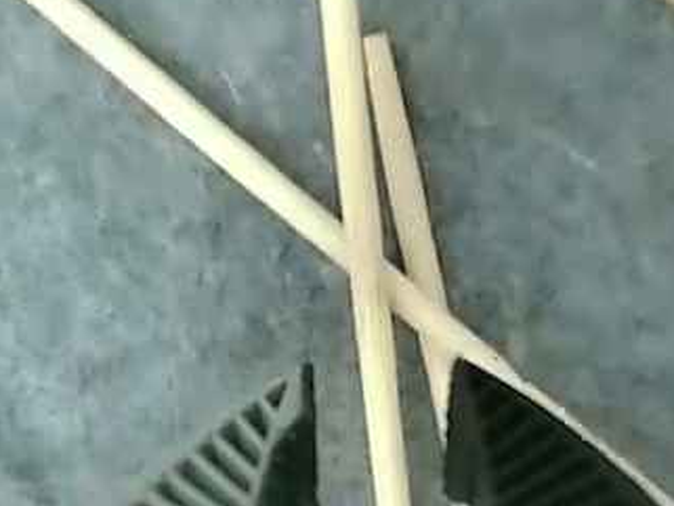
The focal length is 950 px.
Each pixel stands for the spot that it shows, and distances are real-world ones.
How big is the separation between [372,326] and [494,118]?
4.1 centimetres

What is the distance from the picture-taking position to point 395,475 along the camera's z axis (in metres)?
0.164

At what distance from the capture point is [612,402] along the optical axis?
16.6cm

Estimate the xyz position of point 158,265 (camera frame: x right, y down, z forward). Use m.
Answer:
(-0.030, 0.002, 0.161)

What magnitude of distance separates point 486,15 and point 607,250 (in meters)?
0.046

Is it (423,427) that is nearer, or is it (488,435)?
(488,435)

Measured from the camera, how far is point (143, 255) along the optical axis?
161 mm

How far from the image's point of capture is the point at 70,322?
0.162 meters

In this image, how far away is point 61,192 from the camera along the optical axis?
6.31 inches

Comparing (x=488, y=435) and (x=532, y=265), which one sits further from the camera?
(x=532, y=265)

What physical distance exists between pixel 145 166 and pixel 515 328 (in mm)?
69

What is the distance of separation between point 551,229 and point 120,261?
7.4 cm

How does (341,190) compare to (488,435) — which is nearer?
(488,435)

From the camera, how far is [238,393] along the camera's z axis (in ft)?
0.537

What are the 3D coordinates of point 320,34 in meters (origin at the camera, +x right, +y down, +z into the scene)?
(-0.003, -0.037, 0.159)

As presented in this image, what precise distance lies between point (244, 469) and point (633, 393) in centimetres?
8.6

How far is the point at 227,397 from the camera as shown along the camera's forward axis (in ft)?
0.537

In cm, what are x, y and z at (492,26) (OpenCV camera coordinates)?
(2.6, -3.9, 15.9)

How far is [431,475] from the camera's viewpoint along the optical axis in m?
0.166

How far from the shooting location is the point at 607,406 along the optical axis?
0.546 feet

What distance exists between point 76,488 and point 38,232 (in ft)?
0.144
